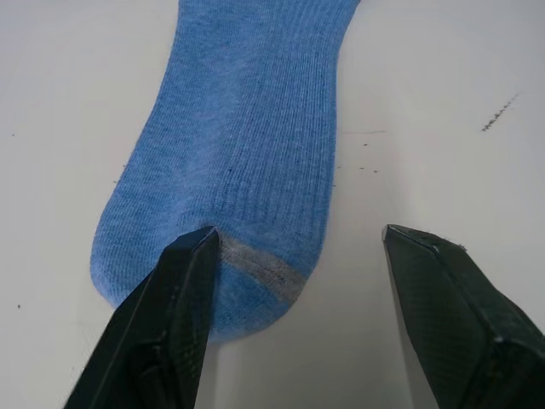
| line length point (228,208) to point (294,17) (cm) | 10 |
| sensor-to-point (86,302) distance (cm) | 11 |
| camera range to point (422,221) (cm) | 10 |
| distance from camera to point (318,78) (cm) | 13 |
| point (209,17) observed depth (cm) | 15 |
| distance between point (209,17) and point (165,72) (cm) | 3 |
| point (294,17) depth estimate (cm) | 14 |
